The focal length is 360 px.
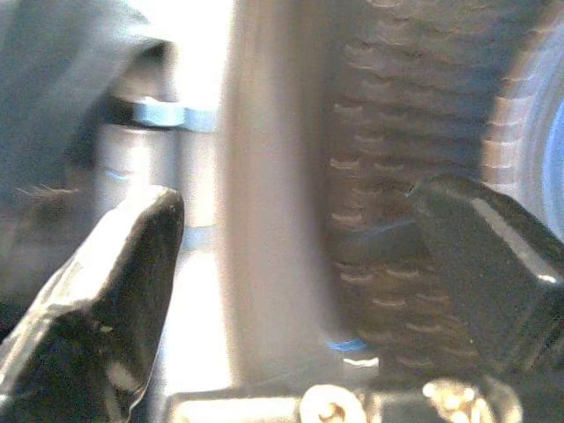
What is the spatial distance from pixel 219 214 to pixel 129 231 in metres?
0.15

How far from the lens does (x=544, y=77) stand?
448mm

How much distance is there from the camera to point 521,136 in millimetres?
470

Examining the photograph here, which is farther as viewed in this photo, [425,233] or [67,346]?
[425,233]

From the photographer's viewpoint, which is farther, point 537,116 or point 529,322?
point 537,116

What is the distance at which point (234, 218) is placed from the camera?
0.726 ft

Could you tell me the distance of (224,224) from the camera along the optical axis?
0.22 metres

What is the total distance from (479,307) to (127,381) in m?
0.07

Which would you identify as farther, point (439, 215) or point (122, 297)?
point (439, 215)

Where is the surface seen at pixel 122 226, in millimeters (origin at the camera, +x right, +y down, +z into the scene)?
(-31, 3, 69)

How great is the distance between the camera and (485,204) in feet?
0.24

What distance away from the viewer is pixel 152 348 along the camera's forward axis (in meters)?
0.07

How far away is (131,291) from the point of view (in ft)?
0.21

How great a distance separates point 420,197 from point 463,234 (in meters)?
0.02

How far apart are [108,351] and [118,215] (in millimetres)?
26

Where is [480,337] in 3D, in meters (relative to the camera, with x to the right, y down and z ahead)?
(0.041, 0.027, 0.073)

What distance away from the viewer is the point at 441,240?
0.285ft

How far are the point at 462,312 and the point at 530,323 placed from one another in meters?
0.02

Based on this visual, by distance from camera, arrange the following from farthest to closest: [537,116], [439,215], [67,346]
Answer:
[537,116] → [439,215] → [67,346]

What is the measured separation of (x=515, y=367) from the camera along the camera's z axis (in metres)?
0.07

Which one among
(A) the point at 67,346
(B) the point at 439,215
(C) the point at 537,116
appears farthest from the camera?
(C) the point at 537,116

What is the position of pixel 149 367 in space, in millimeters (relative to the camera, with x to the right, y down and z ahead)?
(-26, 31, 70)
